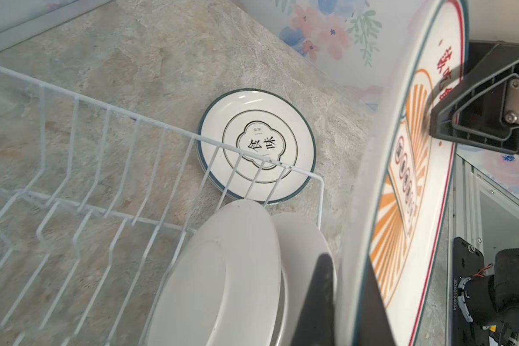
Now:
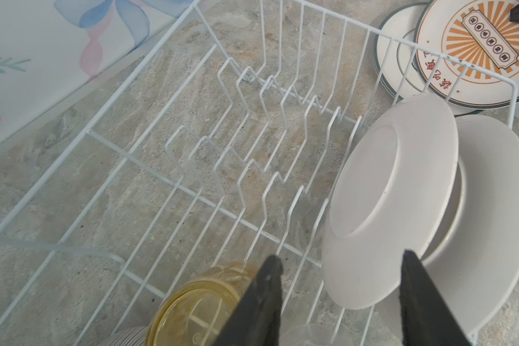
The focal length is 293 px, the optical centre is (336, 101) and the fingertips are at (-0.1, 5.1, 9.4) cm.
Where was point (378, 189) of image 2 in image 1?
[208, 324]
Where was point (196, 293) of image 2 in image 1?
out of view
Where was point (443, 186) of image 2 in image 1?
[272, 308]
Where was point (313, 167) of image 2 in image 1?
[122, 296]
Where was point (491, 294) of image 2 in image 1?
out of view
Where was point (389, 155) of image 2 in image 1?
[217, 278]
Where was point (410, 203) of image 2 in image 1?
[241, 338]
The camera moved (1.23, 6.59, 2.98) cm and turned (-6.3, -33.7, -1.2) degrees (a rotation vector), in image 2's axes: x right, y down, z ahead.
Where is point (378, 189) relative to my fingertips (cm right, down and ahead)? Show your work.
Same point in image 1: (208, 324)
Lens distortion: small, but non-square pixels can throw off triangulation
Estimated depth ≈ 21.8 cm
Right of the camera ≈ 3.2 cm
Down from the camera ≈ 6.1 cm
From the fingertips = (right, down, depth) - fingertips = (3.2, 6.1, 21.8) - (-0.1, 5.1, 9.4) = (3.3, 1.0, 12.4) cm
Between the fingers? no
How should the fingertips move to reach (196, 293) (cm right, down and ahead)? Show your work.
Same point in image 1: out of view, so can't triangulate
Estimated depth ≈ 19.3 cm
Right of the camera ≈ -9.2 cm
Down from the camera ≈ 11.9 cm
From the fingertips = (right, down, depth) - fingertips = (-9.2, 11.9, 19.3) - (-0.1, 5.1, 9.4) = (-9.1, 6.8, 9.9) cm
Between the fingers? no
